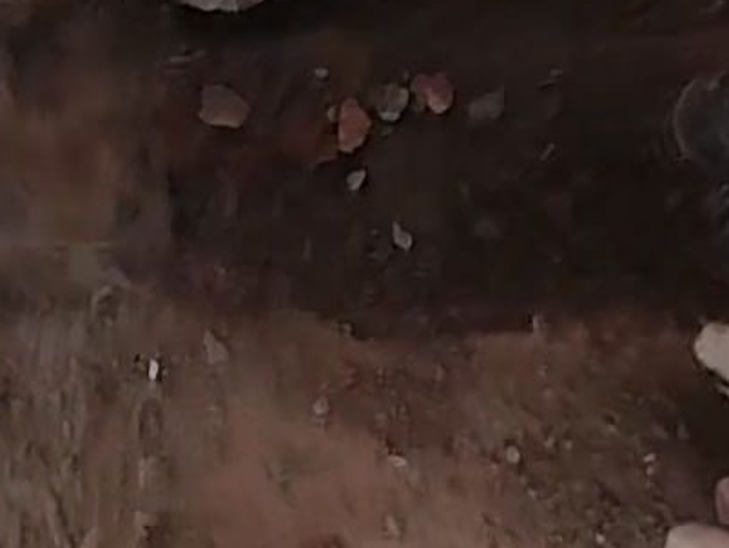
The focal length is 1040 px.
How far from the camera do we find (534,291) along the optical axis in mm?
430

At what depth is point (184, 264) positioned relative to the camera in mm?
426

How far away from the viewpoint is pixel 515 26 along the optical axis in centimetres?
45.4

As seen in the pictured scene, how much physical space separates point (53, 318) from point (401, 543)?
0.554 ft

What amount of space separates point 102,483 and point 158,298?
0.264 ft

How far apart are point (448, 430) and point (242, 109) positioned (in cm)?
15.9

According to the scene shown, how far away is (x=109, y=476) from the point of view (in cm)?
43.0

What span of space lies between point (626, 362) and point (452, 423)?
7.5cm

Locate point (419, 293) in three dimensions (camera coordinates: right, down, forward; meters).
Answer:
(0.023, 0.008, 0.429)

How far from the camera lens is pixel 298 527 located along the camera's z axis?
1.394 ft

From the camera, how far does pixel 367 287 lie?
1.413 feet

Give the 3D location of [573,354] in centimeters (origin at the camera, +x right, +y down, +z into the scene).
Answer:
(8.5, 3.3, 42.0)

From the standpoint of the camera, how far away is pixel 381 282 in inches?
16.96

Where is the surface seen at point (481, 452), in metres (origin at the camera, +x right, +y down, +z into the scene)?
(0.047, 0.072, 0.421)

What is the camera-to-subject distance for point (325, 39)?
1.491 feet

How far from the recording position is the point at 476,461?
1.383ft

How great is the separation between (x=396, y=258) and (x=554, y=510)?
120 mm

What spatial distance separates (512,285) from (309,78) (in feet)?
0.407
